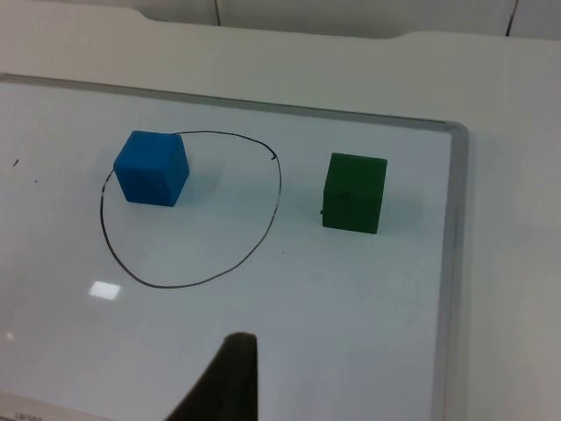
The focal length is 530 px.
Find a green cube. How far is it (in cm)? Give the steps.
Pixel: (352, 192)
Edge pixels: (347, 230), (358, 156)
Size in pixels = sqrt((358 - 347)^2 + (230 - 156)^2) = 75 px
Real size: about 6.7 cm
Distance from the camera = focal length * real size / size in pixels = 530 * 6.7 / 75 = 47.3 cm
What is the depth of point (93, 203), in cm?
52.3
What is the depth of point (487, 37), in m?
0.677
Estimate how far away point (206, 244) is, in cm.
48.1
